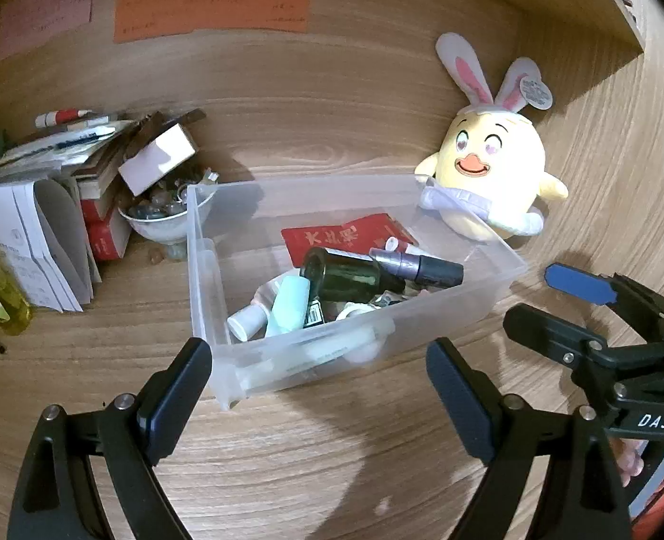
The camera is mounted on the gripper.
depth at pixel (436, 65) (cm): 29.9
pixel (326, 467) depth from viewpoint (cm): 15.4
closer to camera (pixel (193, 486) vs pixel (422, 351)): pixel (193, 486)
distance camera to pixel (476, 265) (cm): 27.1
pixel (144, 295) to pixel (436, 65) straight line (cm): 43.2
